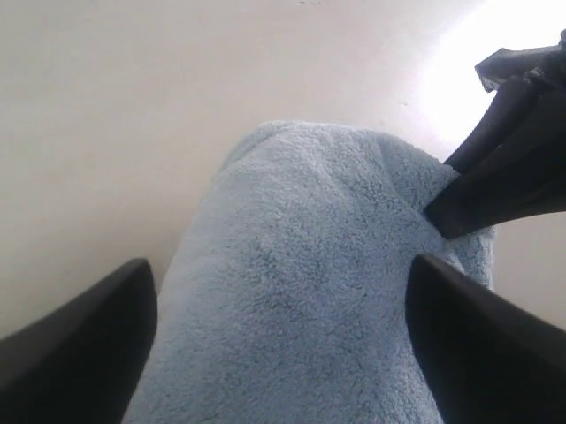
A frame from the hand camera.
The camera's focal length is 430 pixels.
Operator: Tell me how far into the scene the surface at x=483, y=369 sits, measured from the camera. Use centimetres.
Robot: 8 centimetres from the camera.
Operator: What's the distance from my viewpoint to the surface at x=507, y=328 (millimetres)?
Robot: That's 80 millimetres.
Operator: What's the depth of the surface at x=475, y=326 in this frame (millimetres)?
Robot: The camera is 84 millimetres from the surface at x=475, y=326.
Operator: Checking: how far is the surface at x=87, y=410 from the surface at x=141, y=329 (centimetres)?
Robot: ~3 centimetres
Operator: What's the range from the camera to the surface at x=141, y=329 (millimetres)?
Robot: Its depth is about 107 millimetres.
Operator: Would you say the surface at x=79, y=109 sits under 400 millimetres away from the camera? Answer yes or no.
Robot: yes
